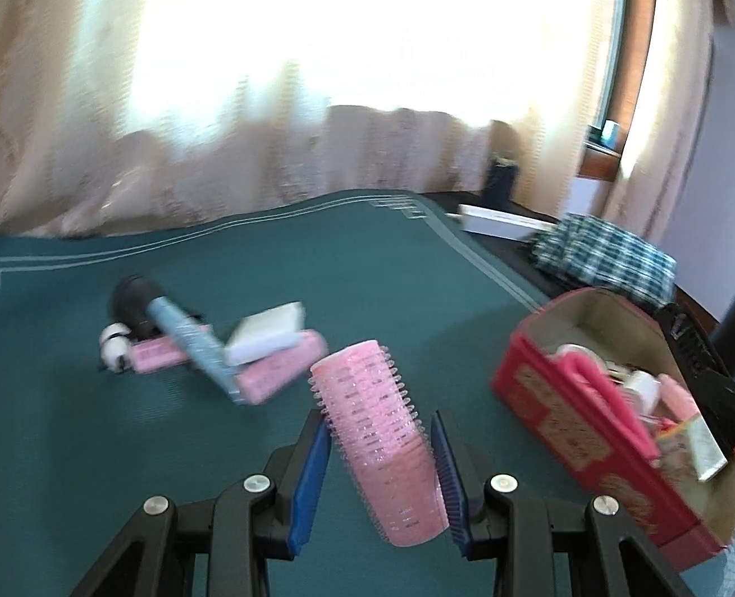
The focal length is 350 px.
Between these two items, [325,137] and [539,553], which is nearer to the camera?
[539,553]

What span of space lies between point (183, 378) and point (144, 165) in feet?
0.948

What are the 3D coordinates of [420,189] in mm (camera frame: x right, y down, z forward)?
(99, -206, 626)

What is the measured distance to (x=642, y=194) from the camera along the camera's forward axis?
0.920 metres

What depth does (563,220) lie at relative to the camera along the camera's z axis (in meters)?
0.469

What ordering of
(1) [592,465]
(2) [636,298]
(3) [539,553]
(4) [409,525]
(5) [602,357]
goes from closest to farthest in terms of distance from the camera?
(3) [539,553]
(4) [409,525]
(1) [592,465]
(5) [602,357]
(2) [636,298]

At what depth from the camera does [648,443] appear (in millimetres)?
166

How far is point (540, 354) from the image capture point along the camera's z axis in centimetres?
21.3

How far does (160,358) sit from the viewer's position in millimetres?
237

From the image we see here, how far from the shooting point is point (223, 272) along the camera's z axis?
1.184ft

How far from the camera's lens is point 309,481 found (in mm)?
83

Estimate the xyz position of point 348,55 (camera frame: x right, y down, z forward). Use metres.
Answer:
(-0.030, -0.342, 0.396)

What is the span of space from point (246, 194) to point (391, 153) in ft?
0.807

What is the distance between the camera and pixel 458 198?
0.620 meters

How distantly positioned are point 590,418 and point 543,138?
0.576 meters

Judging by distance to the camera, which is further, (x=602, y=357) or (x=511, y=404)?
(x=602, y=357)

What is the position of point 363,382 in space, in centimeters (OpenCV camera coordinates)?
(-0.1, 2.6, 10.5)

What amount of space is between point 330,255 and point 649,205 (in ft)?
4.181

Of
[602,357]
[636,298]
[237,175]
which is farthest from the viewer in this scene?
[237,175]

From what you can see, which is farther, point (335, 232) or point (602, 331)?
point (335, 232)

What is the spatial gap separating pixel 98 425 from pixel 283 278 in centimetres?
23.5

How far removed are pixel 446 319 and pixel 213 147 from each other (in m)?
0.344

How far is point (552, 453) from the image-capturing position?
0.213 metres
